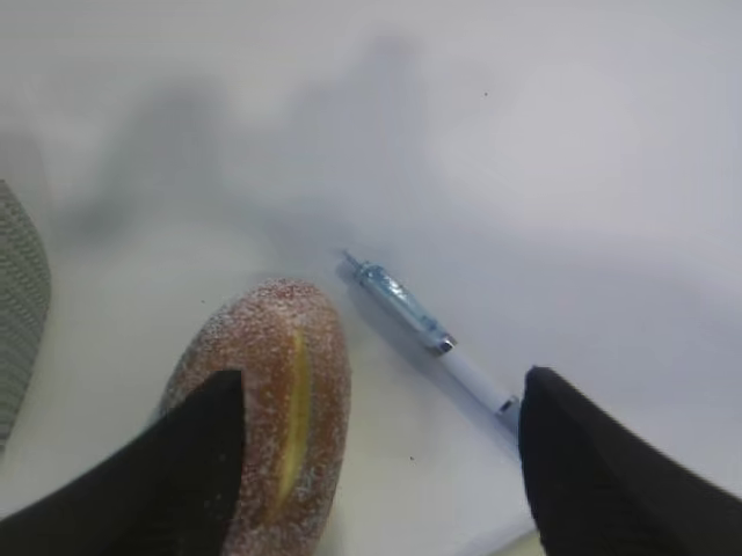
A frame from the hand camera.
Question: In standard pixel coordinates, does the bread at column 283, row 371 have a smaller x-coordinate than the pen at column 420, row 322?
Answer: yes

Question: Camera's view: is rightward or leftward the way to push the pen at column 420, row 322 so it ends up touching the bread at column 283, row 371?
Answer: leftward

